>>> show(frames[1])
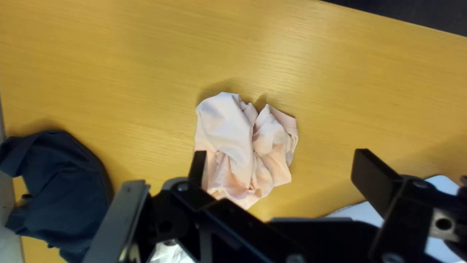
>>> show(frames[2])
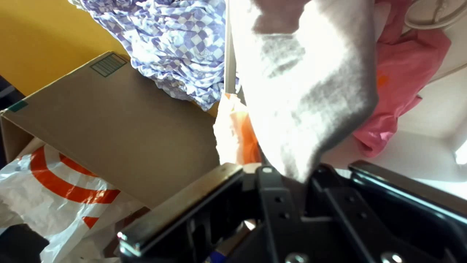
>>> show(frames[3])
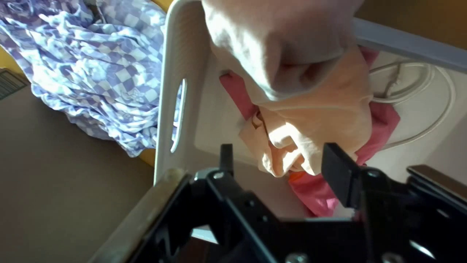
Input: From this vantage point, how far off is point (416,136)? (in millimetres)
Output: 381
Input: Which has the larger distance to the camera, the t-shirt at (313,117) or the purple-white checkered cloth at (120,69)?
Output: purple-white checkered cloth
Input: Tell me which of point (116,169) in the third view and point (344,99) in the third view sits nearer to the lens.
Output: point (344,99) in the third view
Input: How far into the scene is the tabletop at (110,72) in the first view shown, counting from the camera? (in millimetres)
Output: 434
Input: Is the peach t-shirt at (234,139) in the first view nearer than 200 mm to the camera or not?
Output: nope
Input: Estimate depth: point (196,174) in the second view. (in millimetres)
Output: 519
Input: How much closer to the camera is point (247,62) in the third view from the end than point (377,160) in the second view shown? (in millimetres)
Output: 64
